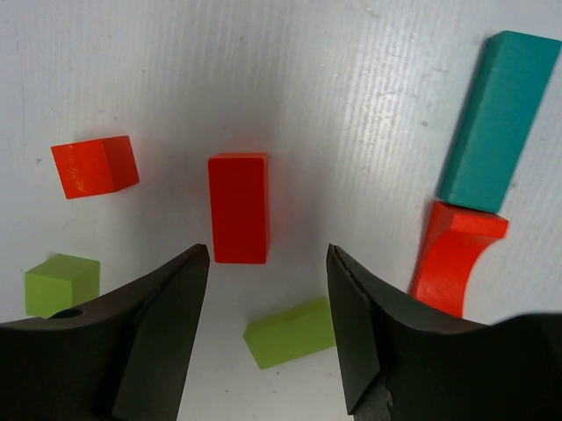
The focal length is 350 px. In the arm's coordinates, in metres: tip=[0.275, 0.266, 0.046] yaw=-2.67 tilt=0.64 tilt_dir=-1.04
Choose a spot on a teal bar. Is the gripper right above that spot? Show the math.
Teal bar: at (518, 63)
Where the gripper would land: (268, 246)
Error right in the image ≈ 0.105 m
Error up in the image ≈ 0.080 m
Image right, in the arm's axes = (cos(yaw), sin(yaw)) = (cos(-2.67), sin(-2.67)) = (-0.891, -0.454)
Image up, in the arm's axes = (-sin(yaw), cos(yaw)) = (0.454, -0.891)
Move = error right × image right + error up × image up = 0.105 × (-0.891, -0.454) + 0.080 × (0.454, -0.891) = (-0.057, -0.119) m
New position = tip + move = (0.275, 0.266) + (-0.057, -0.119) = (0.218, 0.147) m
Distance to move = √((-0.057)² + (-0.119)²) = 0.132 m
Lined up (within 0.02 m)? 0.132 ≥ 0.02, so no
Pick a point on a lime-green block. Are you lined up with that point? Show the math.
Lime-green block: at (297, 332)
Where the gripper would land: (268, 246)
Error right in the image ≈ 0.014 m
Error up in the image ≈ -0.054 m
Image right, in the arm's axes = (cos(yaw), sin(yaw)) = (cos(-2.67), sin(-2.67)) = (-0.891, -0.454)
Image up, in the arm's axes = (-sin(yaw), cos(yaw)) = (0.454, -0.891)
Move = error right × image right + error up × image up = 0.014 × (-0.891, -0.454) + (-0.054) × (0.454, -0.891) = (-0.037, 0.042) m
New position = tip + move = (0.275, 0.266) + (-0.037, 0.042) = (0.238, 0.308) m
Distance to move = √((-0.037)² + 0.042²) = 0.056 m
Lined up (within 0.02 m)? 0.056 ≥ 0.02, so no
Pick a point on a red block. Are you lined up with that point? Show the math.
Red block: at (237, 174)
Where the gripper would land: (268, 246)
Error right in the image ≈ -0.014 m
Error up in the image ≈ 0.033 m
Image right, in the arm's axes = (cos(yaw), sin(yaw)) = (cos(-2.67), sin(-2.67)) = (-0.891, -0.454)
Image up, in the arm's axes = (-sin(yaw), cos(yaw)) = (0.454, -0.891)
Move = error right × image right + error up × image up = -0.014 × (-0.891, -0.454) + 0.033 × (0.454, -0.891) = (0.027, -0.023) m
New position = tip + move = (0.275, 0.266) + (0.027, -0.023) = (0.302, 0.243) m
Distance to move = √(0.027² + (-0.023)²) = 0.035 m
Lined up (within 0.02 m)? 0.035 ≥ 0.02, so no
